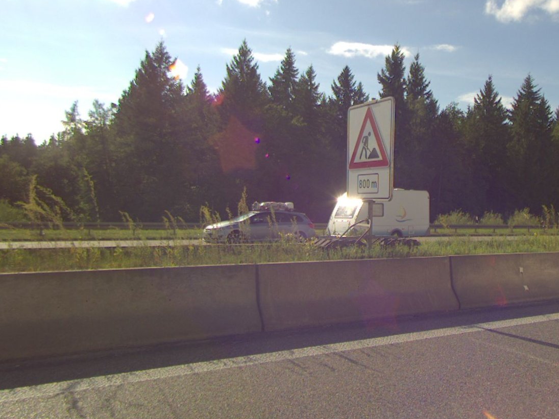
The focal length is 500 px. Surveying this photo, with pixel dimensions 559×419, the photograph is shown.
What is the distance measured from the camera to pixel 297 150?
237 ft

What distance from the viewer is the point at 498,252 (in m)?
8.83

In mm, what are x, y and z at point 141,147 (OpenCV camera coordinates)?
(-16097, -7026, 60716)

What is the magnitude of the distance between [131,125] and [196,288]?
185 ft

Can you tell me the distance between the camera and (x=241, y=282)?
21.6ft

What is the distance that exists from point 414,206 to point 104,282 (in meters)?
19.1

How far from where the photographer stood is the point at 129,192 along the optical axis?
6028 cm

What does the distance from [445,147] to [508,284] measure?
73567mm

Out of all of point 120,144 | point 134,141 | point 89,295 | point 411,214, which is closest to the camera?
point 89,295

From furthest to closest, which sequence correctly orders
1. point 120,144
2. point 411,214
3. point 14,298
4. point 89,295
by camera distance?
point 120,144, point 411,214, point 89,295, point 14,298

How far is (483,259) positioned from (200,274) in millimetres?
5116

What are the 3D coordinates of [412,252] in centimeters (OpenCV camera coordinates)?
(217, 67, 800)

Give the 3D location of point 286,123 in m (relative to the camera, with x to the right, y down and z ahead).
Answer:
(1.06, -11.85, 72.74)

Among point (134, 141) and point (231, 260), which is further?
point (134, 141)

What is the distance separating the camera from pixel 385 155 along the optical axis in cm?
805

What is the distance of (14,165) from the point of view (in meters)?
58.9

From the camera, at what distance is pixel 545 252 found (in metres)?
9.44

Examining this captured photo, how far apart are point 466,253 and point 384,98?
2928 millimetres

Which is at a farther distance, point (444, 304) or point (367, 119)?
point (367, 119)

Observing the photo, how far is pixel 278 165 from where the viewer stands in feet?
236

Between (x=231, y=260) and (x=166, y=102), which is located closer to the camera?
(x=231, y=260)

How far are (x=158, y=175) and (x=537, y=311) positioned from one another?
5994 cm

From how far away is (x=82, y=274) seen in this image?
19.1 feet
